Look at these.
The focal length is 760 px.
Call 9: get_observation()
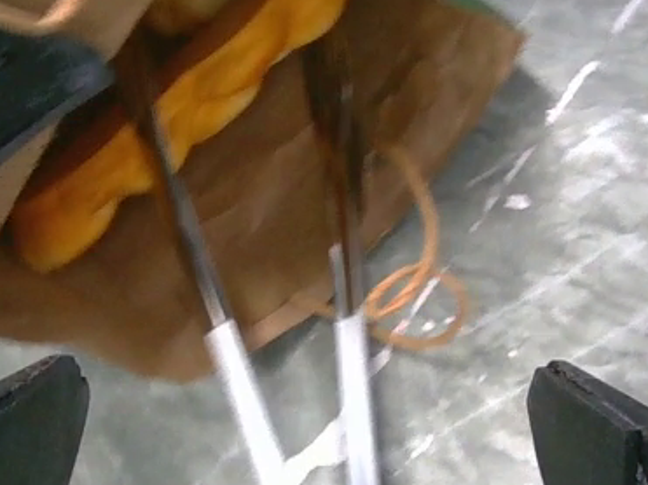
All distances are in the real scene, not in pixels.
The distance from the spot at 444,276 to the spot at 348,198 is 5 cm.
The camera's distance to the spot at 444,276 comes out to 31 cm.
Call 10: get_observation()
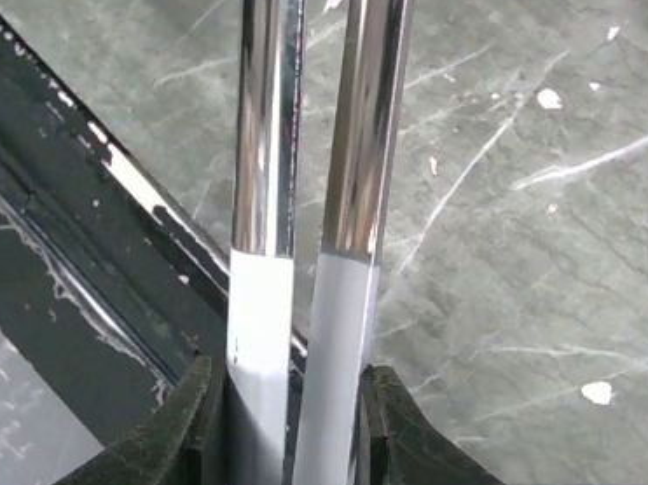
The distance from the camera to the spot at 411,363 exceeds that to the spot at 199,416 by 19 cm.
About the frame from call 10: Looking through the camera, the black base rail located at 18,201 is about 36 cm away.
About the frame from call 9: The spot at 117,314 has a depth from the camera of 30 cm.
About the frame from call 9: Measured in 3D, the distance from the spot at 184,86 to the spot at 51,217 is 7 cm.
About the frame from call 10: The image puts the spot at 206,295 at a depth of 33 cm.
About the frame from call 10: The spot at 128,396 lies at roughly 35 cm from the camera.
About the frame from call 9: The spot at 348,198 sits 32 cm from the camera.
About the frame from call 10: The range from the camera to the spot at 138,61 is 32 cm.
